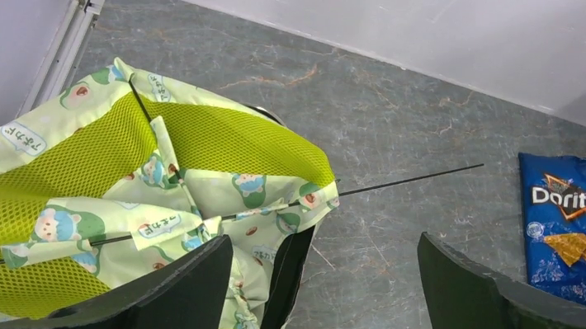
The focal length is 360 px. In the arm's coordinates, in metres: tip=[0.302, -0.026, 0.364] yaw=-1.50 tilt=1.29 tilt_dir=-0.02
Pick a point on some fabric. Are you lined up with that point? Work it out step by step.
Fabric: at (91, 175)
Spot straight below the gripper: (250, 307)
Offset right in the image ~ -0.192 m
Offset up in the image ~ 0.145 m
Image right, in the arm's axes = (cos(yaw), sin(yaw)) = (cos(-1.50), sin(-1.50)) = (0.071, -0.997)
Image up, in the arm's axes = (-sin(yaw), cos(yaw)) = (0.997, 0.071)
Move = offset right * image right + offset up * image up = -0.192 * (0.071, -0.997) + 0.145 * (0.997, 0.071) = (0.131, 0.202) m
Target = tip + move = (0.302, -0.026) + (0.131, 0.202) = (0.433, 0.176) m
Length of the move = sqrt(0.131**2 + 0.202**2) = 0.241 m
Lined up (within 0.02 m)? 0.241 >= 0.02, so no
